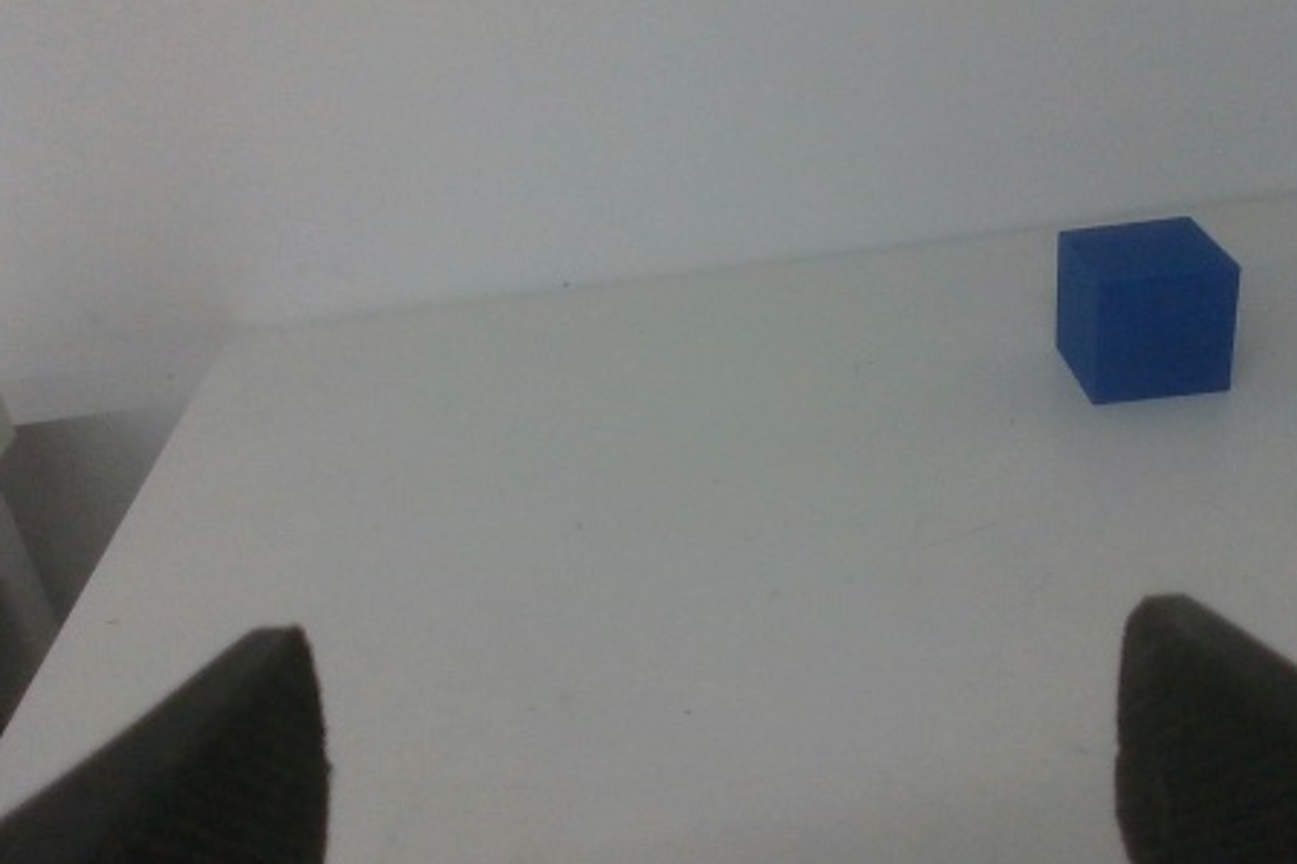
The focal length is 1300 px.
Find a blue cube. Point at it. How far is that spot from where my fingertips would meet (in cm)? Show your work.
Where the fingertips would meet: pixel (745, 693), depth ≈ 11.9 cm
Blue cube: pixel (1148, 275), depth ≈ 47.0 cm
Ahead = object depth − fingertip depth = 47.0 − 11.9 = 35.1 cm
Right of the fingertips ≈ 15.5 cm
Down from the fingertips ≈ -6.6 cm
Total distance = √(ahead² + right² + down²) = √(35.1² + 15.5² + (-6.6)²) = 38.9 cm
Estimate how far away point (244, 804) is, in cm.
9.9
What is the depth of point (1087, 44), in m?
0.617
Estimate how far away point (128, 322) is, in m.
0.663
